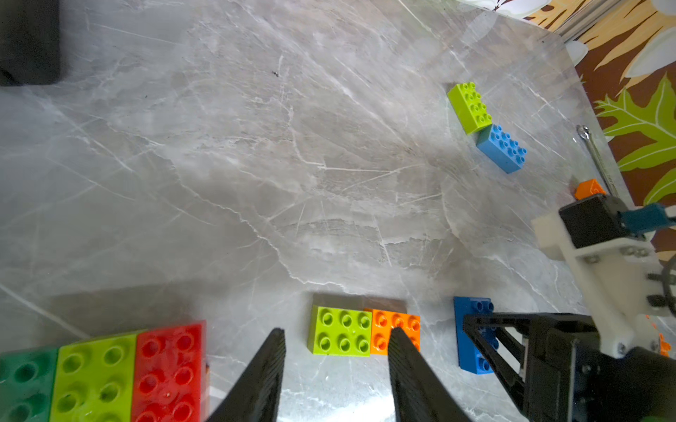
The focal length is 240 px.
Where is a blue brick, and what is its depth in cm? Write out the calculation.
Position in the image: (496, 144)
Edge pixels: (482, 130), (522, 166)
Size in pixels = √((522 - 482)² + (166 - 130)²) = 54 px
Physical size ≈ 7.0 cm
Distance = focal length · physical size / size in pixels = 240 · 7.0 / 54 = 31.1 cm
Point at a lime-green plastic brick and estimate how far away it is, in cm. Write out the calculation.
Position in the image: (339, 336)
Edge pixels: (309, 329), (370, 334)
Size in pixels = √((370 - 309)² + (334 - 329)²) = 61 px
Physical size ≈ 5.0 cm
Distance = focal length · physical size / size in pixels = 240 · 5.0 / 61 = 19.7 cm
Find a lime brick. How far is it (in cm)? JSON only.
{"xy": [95, 365], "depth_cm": 12.2}
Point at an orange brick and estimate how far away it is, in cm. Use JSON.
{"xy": [388, 320], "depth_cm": 20.3}
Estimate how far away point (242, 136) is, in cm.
22.0
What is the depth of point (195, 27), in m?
0.232
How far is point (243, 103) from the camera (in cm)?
22.9
